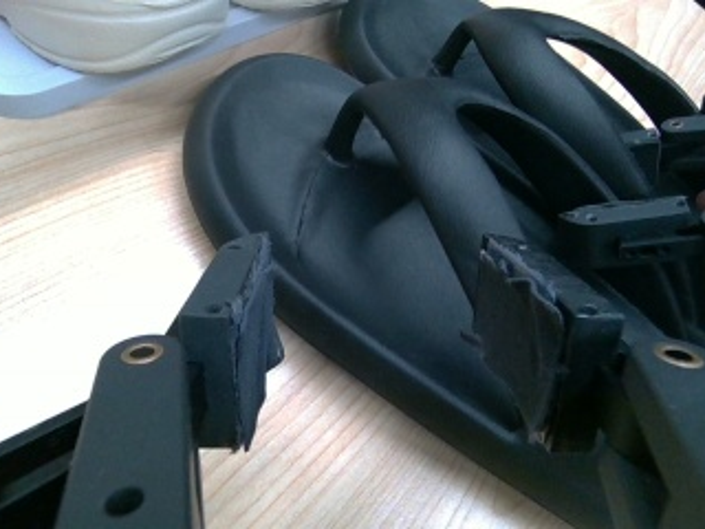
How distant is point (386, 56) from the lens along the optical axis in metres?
0.230

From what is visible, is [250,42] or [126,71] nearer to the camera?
[126,71]

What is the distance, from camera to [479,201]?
0.142m

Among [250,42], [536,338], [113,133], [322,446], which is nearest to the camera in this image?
[536,338]

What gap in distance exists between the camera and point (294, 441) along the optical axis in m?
0.158

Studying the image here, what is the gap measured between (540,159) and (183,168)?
13.8 cm

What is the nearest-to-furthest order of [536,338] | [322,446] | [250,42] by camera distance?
[536,338], [322,446], [250,42]

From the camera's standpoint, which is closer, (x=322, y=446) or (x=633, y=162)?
(x=322, y=446)

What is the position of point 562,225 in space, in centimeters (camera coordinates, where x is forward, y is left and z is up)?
(18.0, -7.7, 1.4)

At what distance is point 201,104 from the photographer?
18.2 cm

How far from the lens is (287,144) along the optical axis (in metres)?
0.189

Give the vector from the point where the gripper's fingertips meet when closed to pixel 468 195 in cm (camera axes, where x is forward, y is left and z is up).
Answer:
(3.1, -3.0, 2.2)

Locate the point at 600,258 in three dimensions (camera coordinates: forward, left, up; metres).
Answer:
(0.178, -0.090, 0.002)

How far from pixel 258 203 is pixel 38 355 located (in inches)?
3.39

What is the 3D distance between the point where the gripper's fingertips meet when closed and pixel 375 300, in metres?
0.060

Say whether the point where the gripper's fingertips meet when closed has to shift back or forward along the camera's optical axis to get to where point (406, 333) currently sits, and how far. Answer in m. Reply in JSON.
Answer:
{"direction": "forward", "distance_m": 0.056}

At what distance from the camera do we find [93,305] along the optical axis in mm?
154

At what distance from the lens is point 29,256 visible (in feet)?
0.504

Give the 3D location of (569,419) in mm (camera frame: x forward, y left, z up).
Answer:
(81, -36, -26)

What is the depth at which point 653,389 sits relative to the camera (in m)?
0.064

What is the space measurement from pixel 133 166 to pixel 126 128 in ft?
0.061

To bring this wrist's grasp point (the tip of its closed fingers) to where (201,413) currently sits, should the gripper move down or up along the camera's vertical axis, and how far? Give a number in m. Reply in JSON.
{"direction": "down", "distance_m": 0.022}

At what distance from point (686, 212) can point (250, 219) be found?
0.469ft

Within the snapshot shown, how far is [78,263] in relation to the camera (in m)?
0.158

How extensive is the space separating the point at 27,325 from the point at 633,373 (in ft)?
0.528

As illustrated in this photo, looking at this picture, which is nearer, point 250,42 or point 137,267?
point 137,267

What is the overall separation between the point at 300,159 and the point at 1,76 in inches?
4.44
